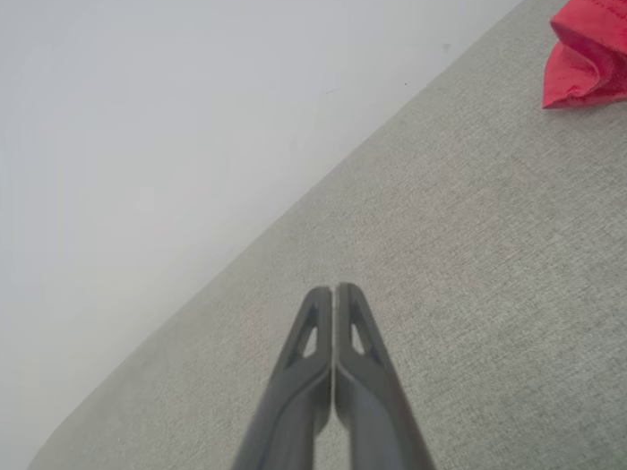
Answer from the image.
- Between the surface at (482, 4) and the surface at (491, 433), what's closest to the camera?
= surface at (491, 433)
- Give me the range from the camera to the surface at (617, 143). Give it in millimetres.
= 198
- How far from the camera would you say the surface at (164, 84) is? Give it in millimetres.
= 510
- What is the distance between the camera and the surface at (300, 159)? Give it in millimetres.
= 573
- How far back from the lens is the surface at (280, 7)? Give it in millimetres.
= 510
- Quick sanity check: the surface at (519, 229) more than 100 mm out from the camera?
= yes
